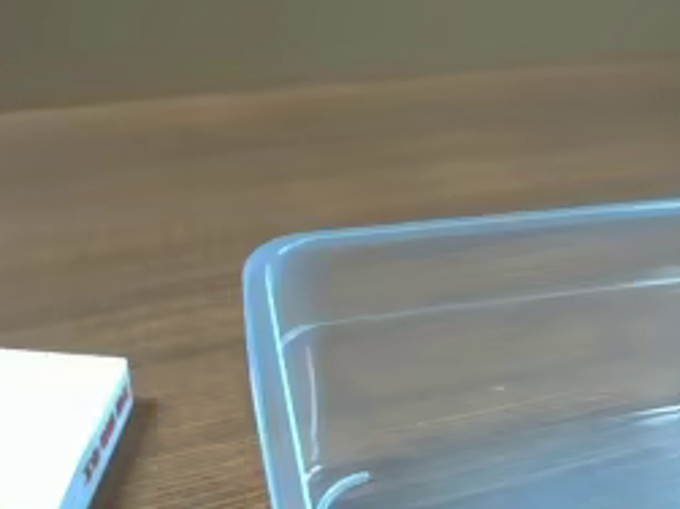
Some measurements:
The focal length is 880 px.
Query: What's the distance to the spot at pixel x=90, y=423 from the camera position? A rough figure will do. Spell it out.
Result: Thirty-two centimetres
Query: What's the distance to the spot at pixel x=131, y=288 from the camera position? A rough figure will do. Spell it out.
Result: Forty-three centimetres
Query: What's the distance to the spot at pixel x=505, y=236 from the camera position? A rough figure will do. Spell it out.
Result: Twenty-nine centimetres
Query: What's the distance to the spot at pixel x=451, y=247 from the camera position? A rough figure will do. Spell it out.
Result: Twenty-nine centimetres
